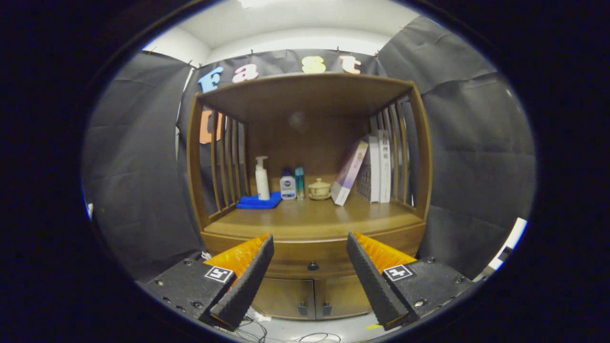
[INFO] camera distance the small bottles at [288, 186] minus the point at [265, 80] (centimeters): 32.4
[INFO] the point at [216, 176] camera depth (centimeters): 37.6
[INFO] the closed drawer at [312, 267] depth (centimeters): 27.1
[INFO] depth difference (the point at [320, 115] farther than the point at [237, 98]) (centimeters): 21.9
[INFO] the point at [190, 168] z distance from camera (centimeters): 26.7
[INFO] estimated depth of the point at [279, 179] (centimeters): 62.2
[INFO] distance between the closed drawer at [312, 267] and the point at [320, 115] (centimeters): 56.6
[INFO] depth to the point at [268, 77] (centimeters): 26.2
